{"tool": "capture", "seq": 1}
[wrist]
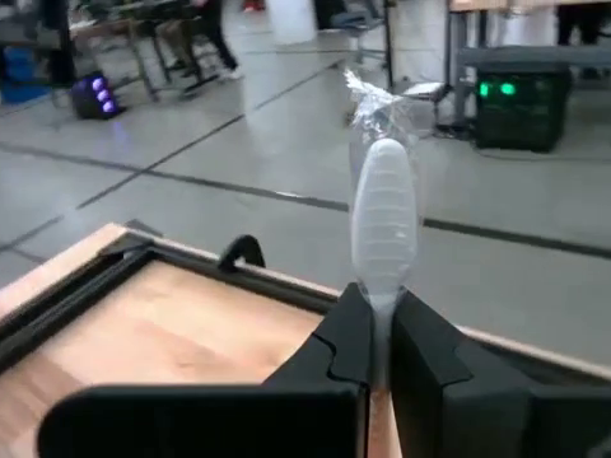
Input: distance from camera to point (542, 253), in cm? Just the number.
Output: 179
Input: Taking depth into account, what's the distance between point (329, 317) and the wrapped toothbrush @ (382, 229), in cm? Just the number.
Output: 2
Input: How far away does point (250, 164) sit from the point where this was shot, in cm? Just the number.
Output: 311
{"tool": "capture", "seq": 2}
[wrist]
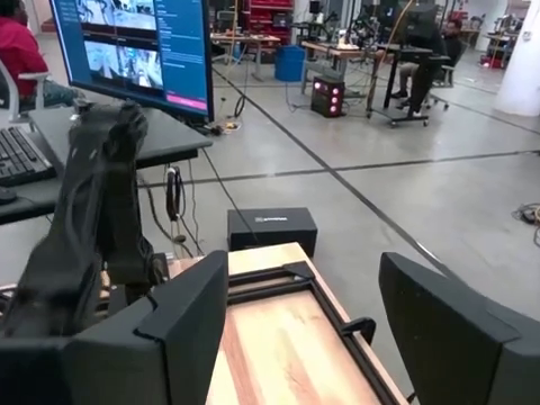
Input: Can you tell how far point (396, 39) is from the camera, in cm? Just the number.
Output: 471
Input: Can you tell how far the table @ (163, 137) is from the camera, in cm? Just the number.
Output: 121
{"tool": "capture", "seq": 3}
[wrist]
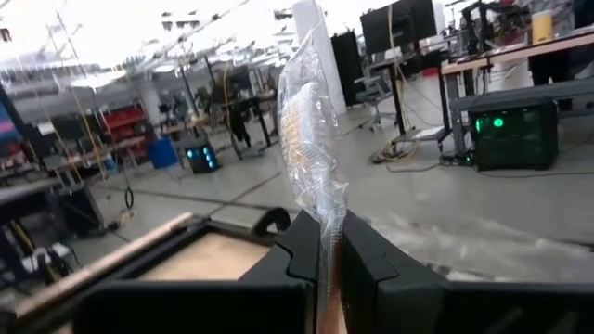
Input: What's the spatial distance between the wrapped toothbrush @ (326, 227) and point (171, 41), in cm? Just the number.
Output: 618
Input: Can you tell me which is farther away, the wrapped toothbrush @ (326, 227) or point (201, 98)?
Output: point (201, 98)
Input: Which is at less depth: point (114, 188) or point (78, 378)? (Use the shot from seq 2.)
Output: point (78, 378)
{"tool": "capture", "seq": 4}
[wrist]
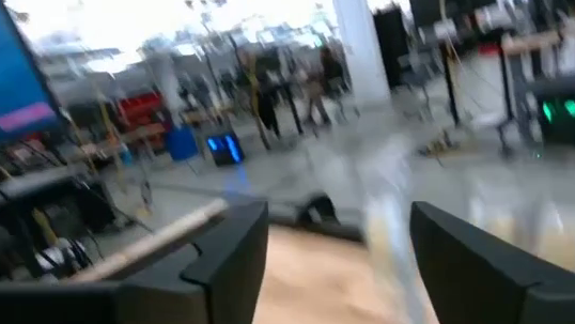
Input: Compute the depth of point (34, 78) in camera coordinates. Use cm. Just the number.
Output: 79
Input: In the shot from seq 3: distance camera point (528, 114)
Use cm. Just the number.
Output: 223
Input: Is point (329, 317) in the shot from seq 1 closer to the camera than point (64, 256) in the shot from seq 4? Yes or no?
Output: Yes
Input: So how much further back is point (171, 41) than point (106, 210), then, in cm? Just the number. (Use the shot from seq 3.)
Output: 124
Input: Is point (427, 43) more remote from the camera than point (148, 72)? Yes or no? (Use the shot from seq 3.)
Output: No
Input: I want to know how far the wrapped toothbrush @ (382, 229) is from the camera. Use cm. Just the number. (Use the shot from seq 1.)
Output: 9
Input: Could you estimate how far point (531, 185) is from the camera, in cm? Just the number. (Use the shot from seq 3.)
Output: 213
